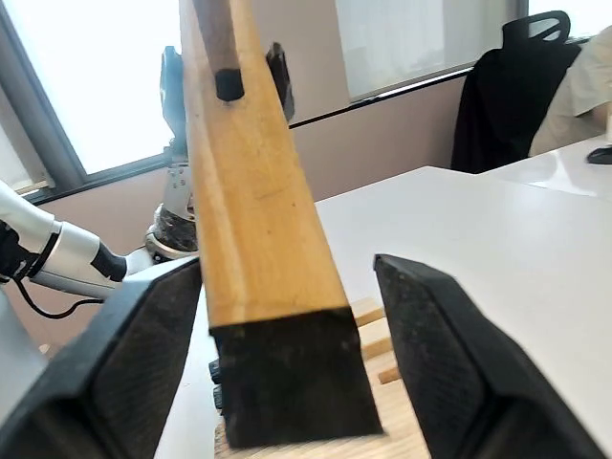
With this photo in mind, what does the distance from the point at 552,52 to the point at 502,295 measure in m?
1.30

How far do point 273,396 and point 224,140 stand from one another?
0.285ft

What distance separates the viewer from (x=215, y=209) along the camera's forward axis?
3.98 inches

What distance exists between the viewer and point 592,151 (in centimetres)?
64.2

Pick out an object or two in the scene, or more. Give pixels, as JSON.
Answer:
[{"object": "dark chair", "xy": [507, 86]}, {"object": "bright window", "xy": [87, 77]}]

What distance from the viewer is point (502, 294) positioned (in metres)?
0.37

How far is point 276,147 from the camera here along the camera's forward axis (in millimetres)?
106

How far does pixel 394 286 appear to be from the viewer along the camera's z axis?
85 millimetres

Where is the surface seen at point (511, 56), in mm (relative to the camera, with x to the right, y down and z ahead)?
(864, -771, 1174)

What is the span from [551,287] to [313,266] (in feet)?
1.35

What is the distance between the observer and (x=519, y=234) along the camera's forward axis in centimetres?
47.4

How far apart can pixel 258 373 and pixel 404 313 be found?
0.04 m

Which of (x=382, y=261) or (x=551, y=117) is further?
(x=551, y=117)

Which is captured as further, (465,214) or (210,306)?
(465,214)

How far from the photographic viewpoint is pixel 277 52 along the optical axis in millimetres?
168

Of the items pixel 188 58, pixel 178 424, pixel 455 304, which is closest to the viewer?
pixel 455 304

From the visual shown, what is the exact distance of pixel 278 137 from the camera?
10.8 cm

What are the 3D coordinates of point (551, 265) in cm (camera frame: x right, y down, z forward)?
(34.2, 2.6, 39.4)
